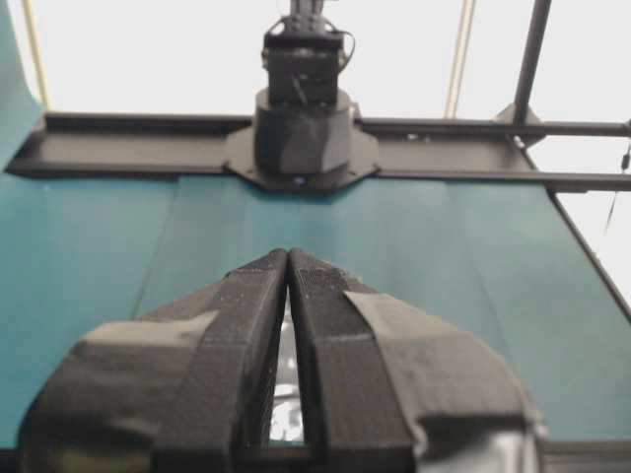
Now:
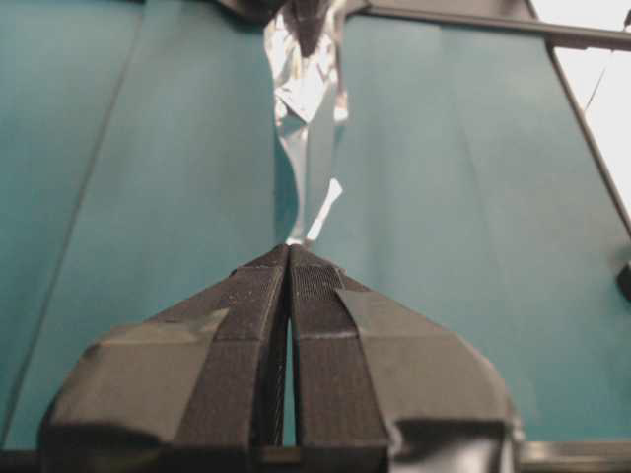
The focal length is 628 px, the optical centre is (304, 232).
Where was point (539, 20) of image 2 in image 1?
[538, 170]
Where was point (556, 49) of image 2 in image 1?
[558, 195]
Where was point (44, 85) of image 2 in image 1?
[88, 255]
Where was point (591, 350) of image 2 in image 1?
out of view
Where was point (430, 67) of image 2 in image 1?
[440, 218]
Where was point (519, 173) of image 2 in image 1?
[535, 306]
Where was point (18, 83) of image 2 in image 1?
[64, 255]
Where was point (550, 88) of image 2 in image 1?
[556, 228]
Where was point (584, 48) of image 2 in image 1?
[584, 192]
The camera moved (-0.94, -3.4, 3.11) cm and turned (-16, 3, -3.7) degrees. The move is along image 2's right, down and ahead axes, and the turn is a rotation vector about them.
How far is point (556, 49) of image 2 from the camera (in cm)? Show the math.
In image 1: (558, 195)
Lens distortion: small
With the camera's turn undone = (558, 195) rotated by (16, -3, 3.7) degrees = (540, 30)
Shift in y = 30 - 49 = -19 px
Pixels from centre = 30 - 232 = -202 px
Depth = (focal length × move down - pixels from centre × move ahead) / shift = (628 × (-3.4) - (-202) × 3.11) / (-19) = (-2135.2 - (-628.22)) / (-19) = -1506.98 / (-19) = 79.3 cm
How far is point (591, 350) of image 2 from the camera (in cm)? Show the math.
In image 1: out of view, so can't triangulate
Depth ≈ 48.3 cm
